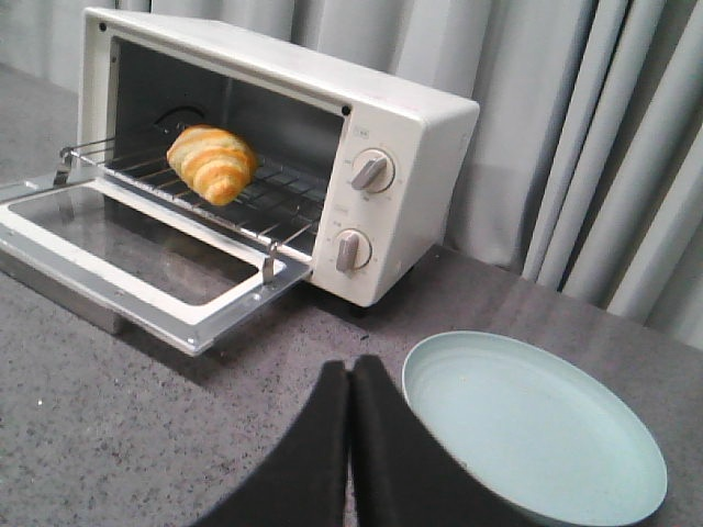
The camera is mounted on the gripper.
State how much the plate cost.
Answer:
Can't tell from the photo.
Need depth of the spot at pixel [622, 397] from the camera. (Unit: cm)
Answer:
50.8 centimetres.
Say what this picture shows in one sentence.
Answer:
An open white toaster oven with a croissant on its rack sits near an empty pale blue plate, in front of grey curtains.
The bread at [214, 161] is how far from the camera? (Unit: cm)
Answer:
50.3 centimetres.
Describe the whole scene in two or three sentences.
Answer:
A white toaster oven with its door open stands on a speckled grey surface, with a croissant on its wire rack. An empty pale blue plate lies to the right of the oven, and grey curtains hang behind. The dark tips of a gripper reach in from the bottom edge.
